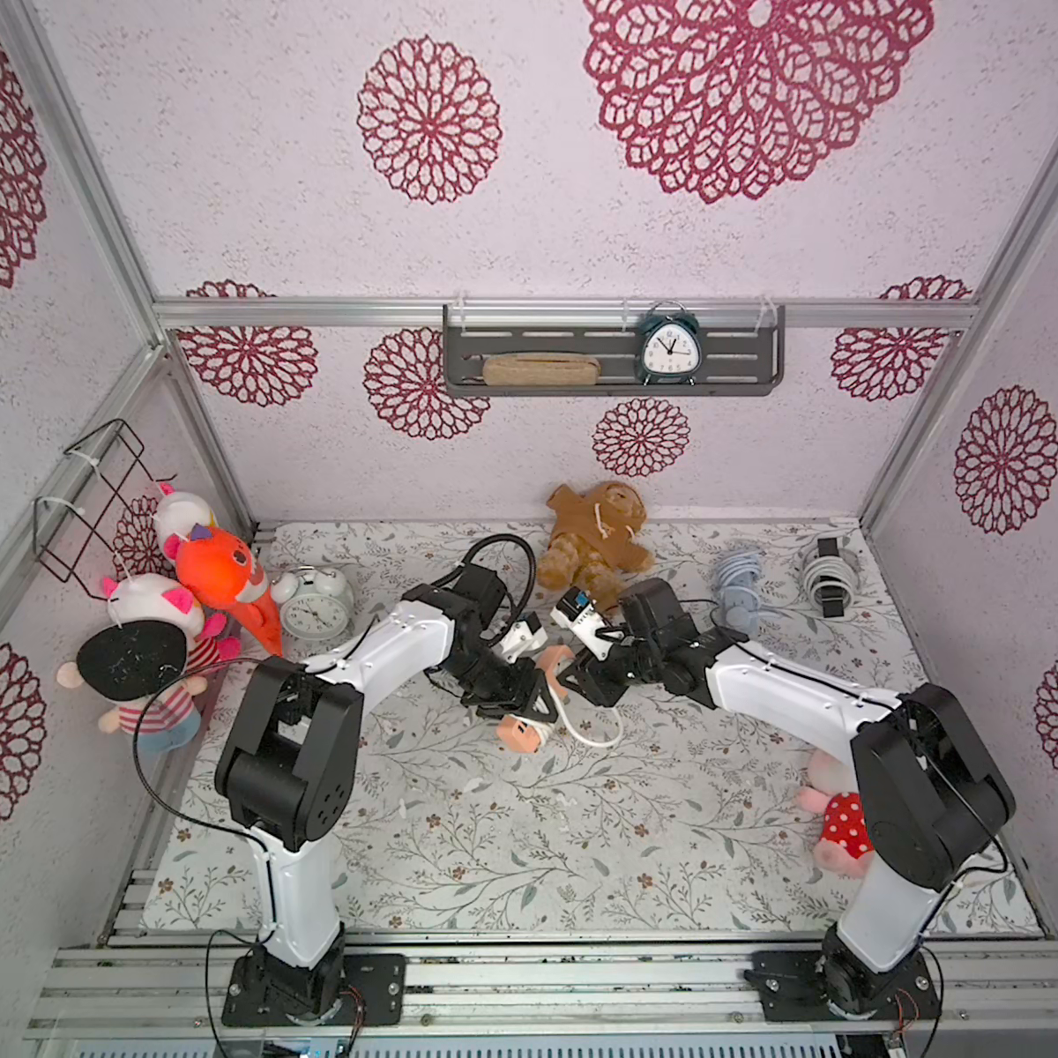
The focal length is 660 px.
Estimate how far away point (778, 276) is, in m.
0.925
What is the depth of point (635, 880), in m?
0.838
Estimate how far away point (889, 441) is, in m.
1.153
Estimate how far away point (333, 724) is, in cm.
50.4
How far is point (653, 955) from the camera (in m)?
0.784
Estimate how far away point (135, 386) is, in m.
0.896
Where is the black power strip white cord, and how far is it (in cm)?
(830, 578), 106.2 cm
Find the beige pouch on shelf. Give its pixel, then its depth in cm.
(499, 369), 90.2 cm
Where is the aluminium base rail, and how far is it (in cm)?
(159, 989), 77.2 cm
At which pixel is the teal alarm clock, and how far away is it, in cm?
(668, 349), 91.5 cm
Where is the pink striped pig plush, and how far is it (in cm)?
(169, 600), 85.5 cm
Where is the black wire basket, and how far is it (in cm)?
(80, 529), 76.9 cm
